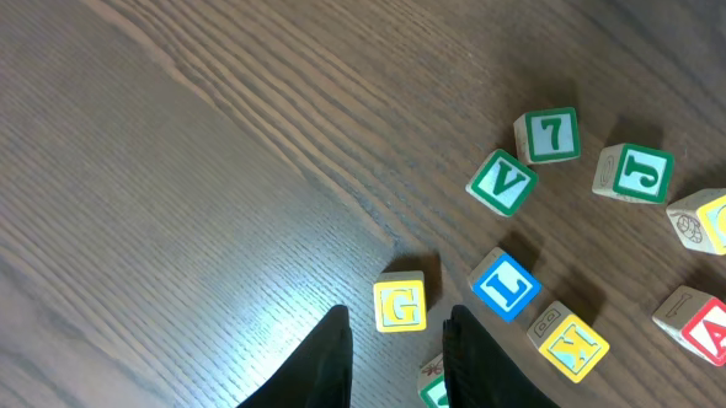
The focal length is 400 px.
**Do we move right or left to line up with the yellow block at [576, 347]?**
Right

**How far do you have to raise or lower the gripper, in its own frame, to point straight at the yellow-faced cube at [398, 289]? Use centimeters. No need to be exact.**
9cm down

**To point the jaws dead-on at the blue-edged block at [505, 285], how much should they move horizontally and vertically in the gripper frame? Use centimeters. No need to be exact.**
7cm right, then 8cm down

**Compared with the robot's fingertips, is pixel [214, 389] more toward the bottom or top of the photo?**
Bottom

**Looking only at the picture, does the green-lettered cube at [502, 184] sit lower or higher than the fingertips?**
Higher

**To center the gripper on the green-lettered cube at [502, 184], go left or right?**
Right

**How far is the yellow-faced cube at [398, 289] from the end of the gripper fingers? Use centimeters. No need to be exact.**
15cm

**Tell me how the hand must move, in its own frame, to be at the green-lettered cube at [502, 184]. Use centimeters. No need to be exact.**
6cm right, then 3cm down, then 14cm forward

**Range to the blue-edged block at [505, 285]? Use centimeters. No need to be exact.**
23cm

